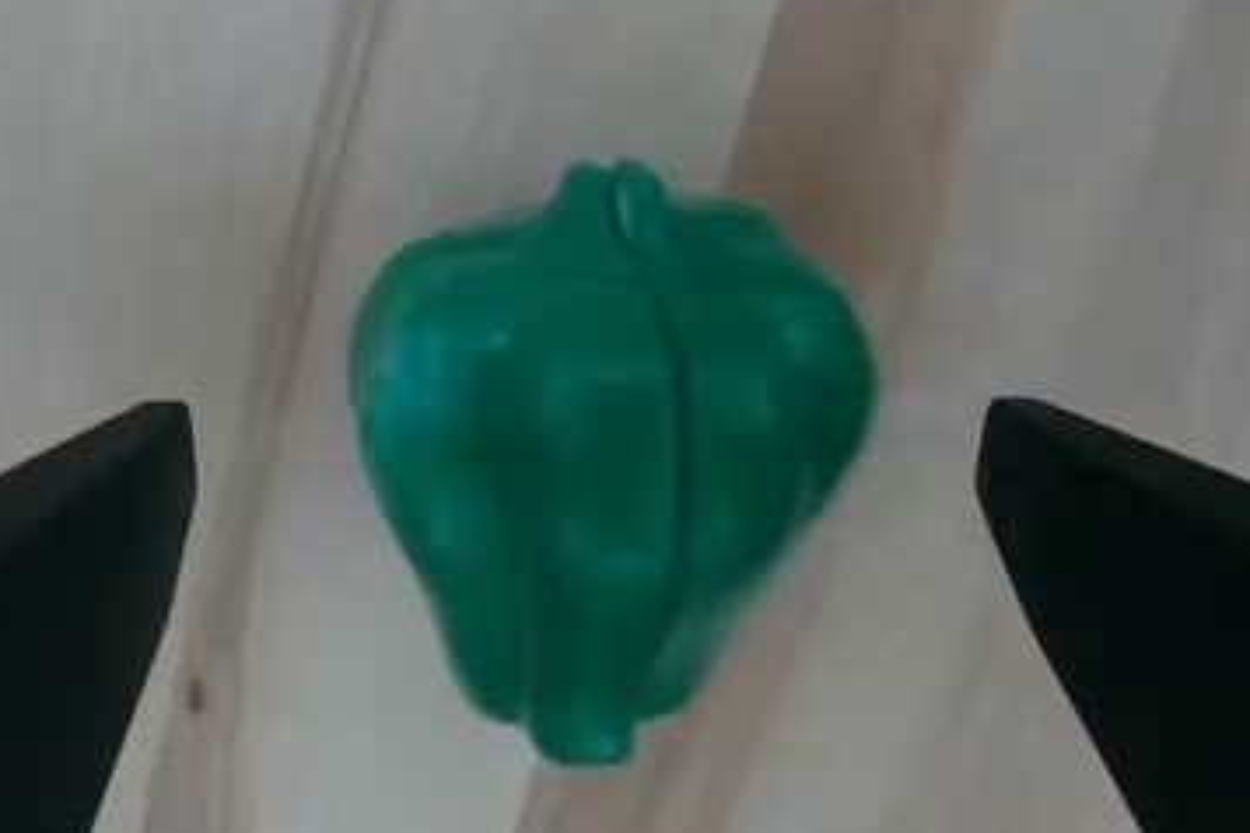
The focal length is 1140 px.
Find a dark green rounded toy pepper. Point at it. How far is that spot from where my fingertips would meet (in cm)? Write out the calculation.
Where the fingertips would meet: at (601, 459), depth ≈ 11.0 cm
Dark green rounded toy pepper: at (614, 453), depth ≈ 11.1 cm
Forward = object depth - fingertip depth = 11.1 - 11.0 = 0.1 cm
Right of the fingertips ≈ 0.1 cm
Down from the fingertips ≈ 0.0 cm
Distance = sqrt(forward^2 + right^2 + down^2) = sqrt(0.1^2 + 0.1^2 + 0.0^2) = 0.1 cm
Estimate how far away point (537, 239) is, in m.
0.120
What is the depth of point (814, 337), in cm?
11.8
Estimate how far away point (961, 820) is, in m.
0.153
